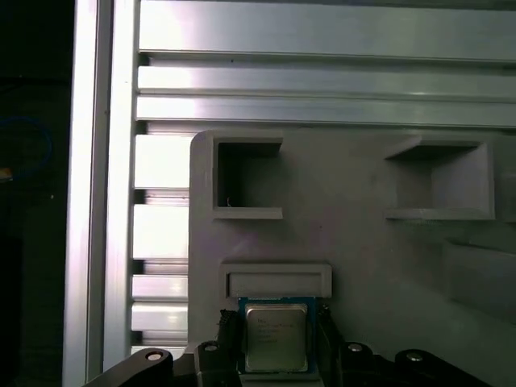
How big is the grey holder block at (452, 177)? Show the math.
Real span ≈ 4.7 cm
Opposite edges: (396, 177), (493, 177)
Apparent span = 493 - 396 = 97 px
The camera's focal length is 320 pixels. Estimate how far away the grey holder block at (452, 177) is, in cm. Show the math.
Depth = focal length * real span / apparent span = 320 * 4.7 / 97 = 15.5 cm
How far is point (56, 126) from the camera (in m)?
1.025
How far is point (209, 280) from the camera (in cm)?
17.3
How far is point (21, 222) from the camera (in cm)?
101.0
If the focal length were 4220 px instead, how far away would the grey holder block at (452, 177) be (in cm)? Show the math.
Depth = focal length * real span / apparent span = 4220 * 4.7 / 97 = 204.5 cm
